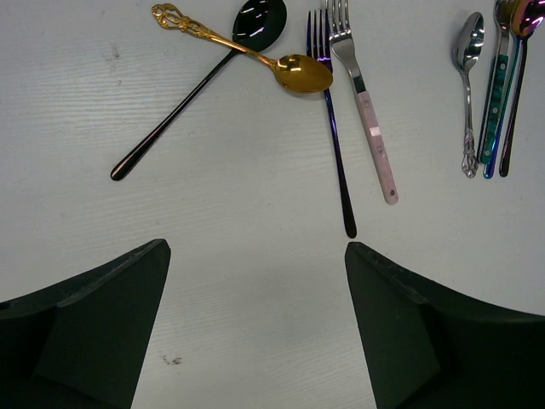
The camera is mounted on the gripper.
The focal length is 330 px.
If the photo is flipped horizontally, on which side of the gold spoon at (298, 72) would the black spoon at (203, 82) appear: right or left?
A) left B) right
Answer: B
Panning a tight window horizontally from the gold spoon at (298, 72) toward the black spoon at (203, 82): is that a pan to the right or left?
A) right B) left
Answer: B
